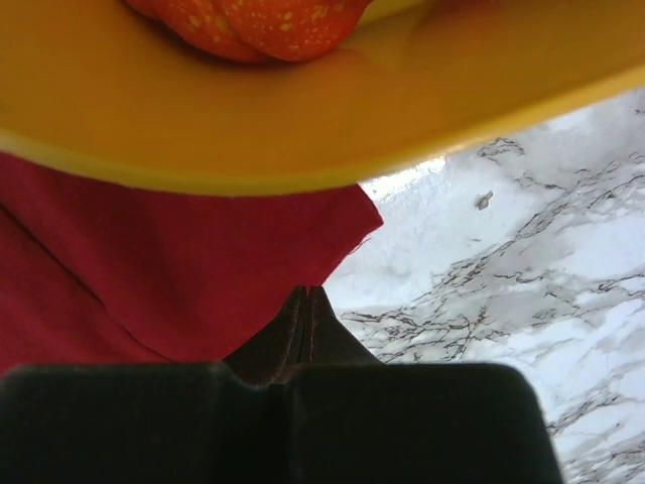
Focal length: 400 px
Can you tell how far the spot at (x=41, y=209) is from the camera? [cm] 14.4 centimeters
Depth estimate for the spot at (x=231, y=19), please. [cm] 8.5 centimeters
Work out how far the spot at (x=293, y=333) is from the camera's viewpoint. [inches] 3.9 inches
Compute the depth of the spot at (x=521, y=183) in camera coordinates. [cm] 18.2 centimeters
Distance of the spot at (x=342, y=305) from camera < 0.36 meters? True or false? true
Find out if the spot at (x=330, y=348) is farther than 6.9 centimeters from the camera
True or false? true
